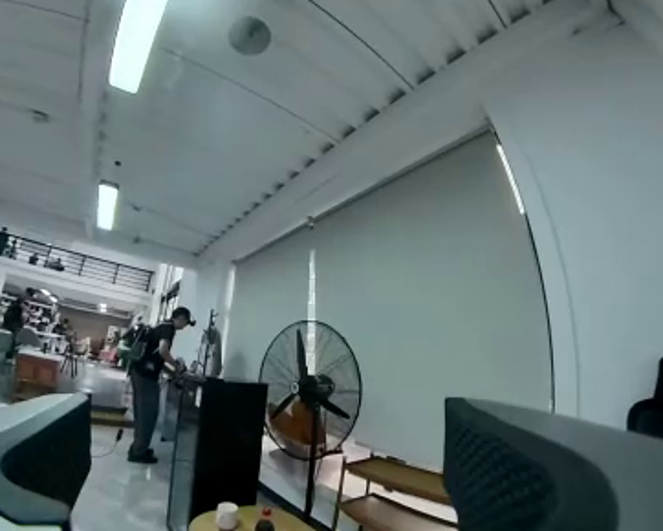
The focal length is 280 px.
Prompt: Taking 23ft as the threshold, is the point at (151, 292) beyond it from the camera? (yes/no)
Response: no

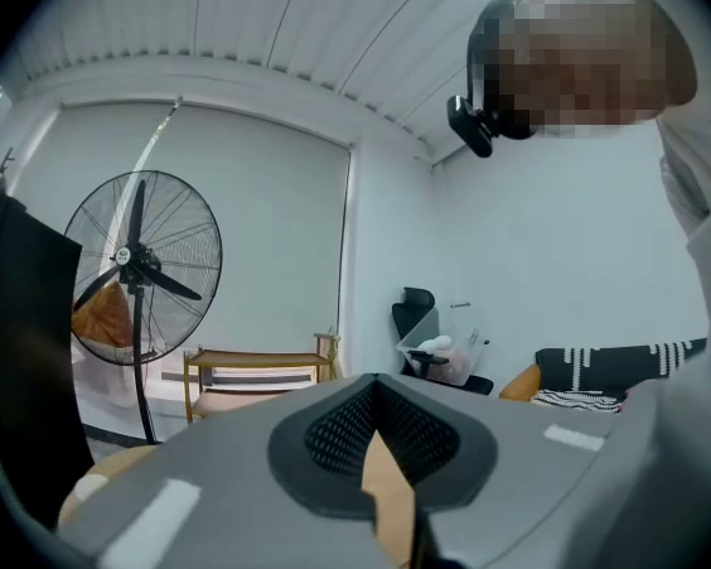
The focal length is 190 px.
Prompt: Taking 10ft as the threshold, is the point at (277, 300) beyond it from the camera? (yes/no)
Response: no

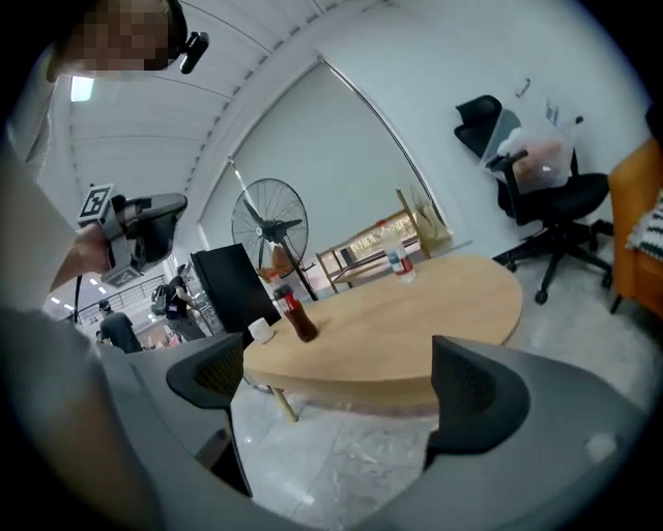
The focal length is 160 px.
Prompt: Taking 3.6ft as the threshold, is the point at (395, 279) beyond it from the camera? (yes/no)
Response: no

